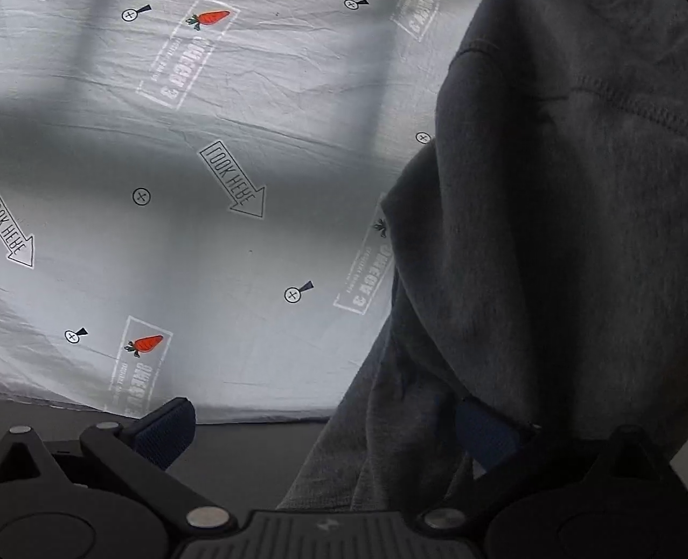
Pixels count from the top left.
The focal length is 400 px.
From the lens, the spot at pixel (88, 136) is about 507 millimeters away.
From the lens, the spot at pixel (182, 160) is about 573 millimeters away.
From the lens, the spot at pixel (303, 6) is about 596 millimeters away.
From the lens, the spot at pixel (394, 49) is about 673 millimeters away.
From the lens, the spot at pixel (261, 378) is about 701 millimeters away.
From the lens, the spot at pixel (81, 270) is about 543 millimeters away.
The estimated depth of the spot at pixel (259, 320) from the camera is 666 millimeters.
